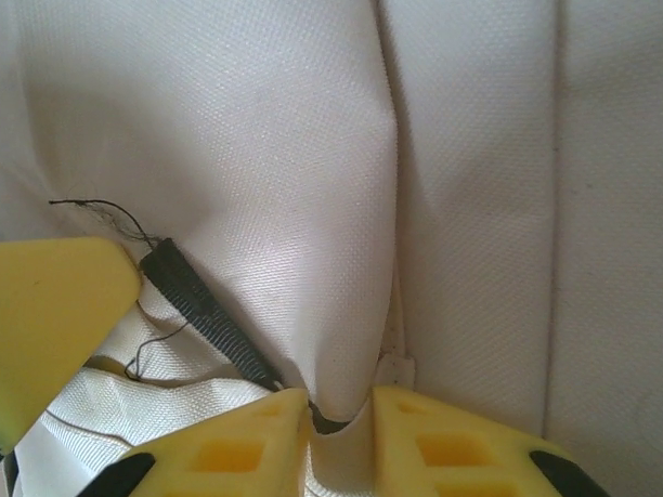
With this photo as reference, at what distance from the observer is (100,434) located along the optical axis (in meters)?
0.13

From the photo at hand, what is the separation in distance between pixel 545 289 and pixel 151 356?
99mm

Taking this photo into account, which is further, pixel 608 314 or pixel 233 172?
pixel 233 172

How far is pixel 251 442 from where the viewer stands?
0.07m

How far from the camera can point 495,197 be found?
0.241 feet

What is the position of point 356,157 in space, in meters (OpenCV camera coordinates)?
(0.005, -0.017, 0.081)

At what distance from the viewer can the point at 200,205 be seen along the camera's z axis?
0.10 m

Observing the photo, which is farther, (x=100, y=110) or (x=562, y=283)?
(x=100, y=110)

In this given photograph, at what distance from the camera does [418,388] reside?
0.09 meters

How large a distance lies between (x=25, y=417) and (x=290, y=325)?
51 mm

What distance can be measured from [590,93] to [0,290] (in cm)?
10.4

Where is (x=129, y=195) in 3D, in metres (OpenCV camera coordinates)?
(-0.053, -0.014, 0.112)

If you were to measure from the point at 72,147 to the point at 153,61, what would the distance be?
4.2 centimetres

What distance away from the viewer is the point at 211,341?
0.11 m

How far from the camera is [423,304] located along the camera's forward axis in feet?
0.28

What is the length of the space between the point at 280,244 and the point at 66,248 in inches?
1.75

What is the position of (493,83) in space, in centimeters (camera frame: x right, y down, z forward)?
(2.6, -2.7, 6.9)

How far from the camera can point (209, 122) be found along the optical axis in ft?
0.31

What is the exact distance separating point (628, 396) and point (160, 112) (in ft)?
0.36

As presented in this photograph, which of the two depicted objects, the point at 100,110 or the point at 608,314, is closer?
the point at 608,314

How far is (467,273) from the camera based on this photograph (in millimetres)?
79
